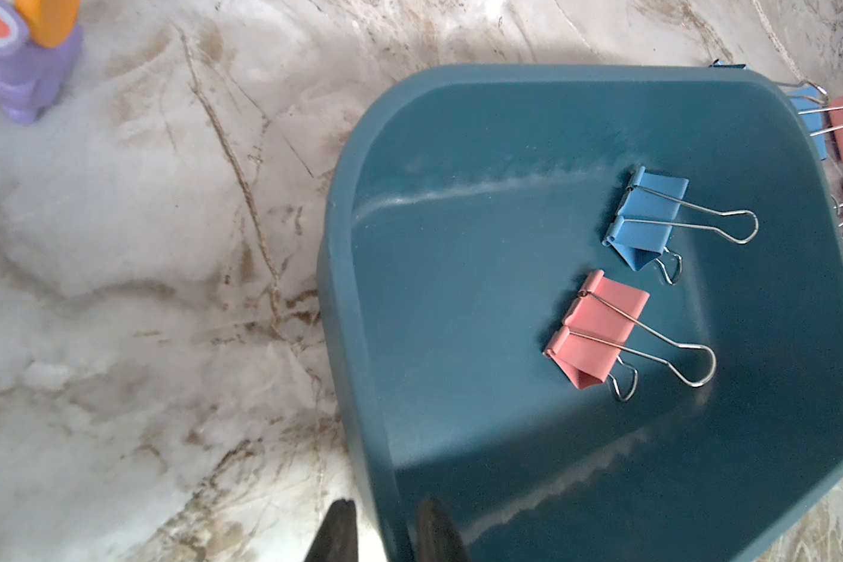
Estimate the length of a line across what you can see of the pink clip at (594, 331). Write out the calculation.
Real size ≈ 4.9 cm
Edges: (568, 376), (622, 285)
Size in the image = √((622 - 568)² + (376 - 285)²) = 106 px
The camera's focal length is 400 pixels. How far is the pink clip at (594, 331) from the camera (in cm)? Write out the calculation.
Depth = focal length · real size / size in the image = 400 · 4.9 / 106 = 18.5 cm
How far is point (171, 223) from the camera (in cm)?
13.8
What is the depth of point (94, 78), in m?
0.134
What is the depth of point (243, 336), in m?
0.143
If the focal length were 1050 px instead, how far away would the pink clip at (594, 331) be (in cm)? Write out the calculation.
Depth = focal length · real size / size in the image = 1050 · 4.9 / 106 = 48.5 cm
